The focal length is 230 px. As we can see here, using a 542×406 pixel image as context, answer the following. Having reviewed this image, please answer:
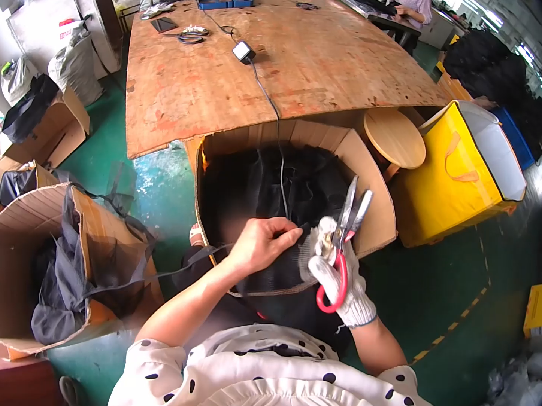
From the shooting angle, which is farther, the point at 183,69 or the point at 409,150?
the point at 409,150

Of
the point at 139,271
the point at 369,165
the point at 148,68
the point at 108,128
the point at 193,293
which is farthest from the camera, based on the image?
the point at 108,128

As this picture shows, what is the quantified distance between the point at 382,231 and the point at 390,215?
0.063m

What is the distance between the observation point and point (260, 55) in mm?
602

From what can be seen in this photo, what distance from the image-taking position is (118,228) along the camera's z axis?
685mm

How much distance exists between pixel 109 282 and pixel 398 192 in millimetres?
1212

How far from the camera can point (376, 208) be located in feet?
2.293

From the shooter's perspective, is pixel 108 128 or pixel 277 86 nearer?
pixel 277 86

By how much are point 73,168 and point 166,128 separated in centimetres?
120.3

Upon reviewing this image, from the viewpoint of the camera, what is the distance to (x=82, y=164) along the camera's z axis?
1.102 m

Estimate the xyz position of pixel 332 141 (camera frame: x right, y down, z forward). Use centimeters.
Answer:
(22.6, -22.2, 79.7)

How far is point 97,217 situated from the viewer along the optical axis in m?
0.560

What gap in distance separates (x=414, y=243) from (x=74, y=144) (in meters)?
2.264

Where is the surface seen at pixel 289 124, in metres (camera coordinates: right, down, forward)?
(0.066, -0.257, 0.728)

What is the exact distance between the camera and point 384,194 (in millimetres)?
649

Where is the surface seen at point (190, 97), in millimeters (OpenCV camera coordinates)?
(-190, -261, 500)

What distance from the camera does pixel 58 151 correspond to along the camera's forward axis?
112.7 centimetres

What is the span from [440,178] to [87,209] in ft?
4.252

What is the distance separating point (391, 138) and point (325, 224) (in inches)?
22.91

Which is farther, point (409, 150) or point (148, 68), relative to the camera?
point (409, 150)

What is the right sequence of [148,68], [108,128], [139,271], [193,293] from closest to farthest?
[193,293] < [139,271] < [148,68] < [108,128]

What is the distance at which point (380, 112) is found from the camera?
77.4cm

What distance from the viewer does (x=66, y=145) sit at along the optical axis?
116.0 centimetres
